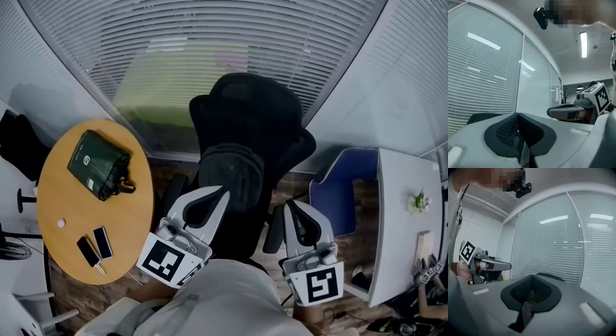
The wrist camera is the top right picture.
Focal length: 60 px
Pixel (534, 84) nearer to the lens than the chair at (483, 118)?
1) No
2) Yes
1) No
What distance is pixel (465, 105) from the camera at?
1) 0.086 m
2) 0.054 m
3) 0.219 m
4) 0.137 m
3) 0.219 m
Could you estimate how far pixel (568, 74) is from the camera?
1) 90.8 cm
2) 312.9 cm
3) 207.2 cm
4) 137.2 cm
2) 312.9 cm
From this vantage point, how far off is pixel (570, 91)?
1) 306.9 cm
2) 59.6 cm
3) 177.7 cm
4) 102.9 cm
1) 306.9 cm
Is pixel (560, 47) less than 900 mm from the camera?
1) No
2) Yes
1) No
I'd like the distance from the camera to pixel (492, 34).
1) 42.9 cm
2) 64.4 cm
1) 42.9 cm
